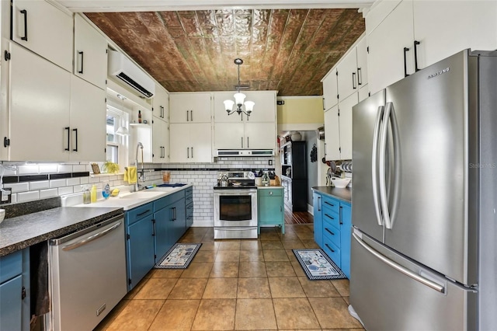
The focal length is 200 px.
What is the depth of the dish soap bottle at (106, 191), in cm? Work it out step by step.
Endpoints: (106, 183), (106, 199)
Physical size ~ 17.7 cm
Size in the image = 199 - 183 = 16 px
Distance = focal length * physical size / size in the image = 200 * 17.7 / 16 = 221.2 cm
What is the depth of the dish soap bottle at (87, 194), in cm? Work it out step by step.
Endpoints: (86, 188), (86, 203)
Physical size ~ 16.0 cm
Size in the image = 203 - 188 = 15 px
Distance = focal length * physical size / size in the image = 200 * 16.0 / 15 = 213.3 cm
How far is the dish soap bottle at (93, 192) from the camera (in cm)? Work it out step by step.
Endpoints: (93, 185), (94, 202)
Physical size ~ 18.7 cm
Size in the image = sqrt((94 - 93)**2 + (202 - 185)**2) = 17 px
Distance = focal length * physical size / size in the image = 200 * 18.7 / 17 = 220.0 cm
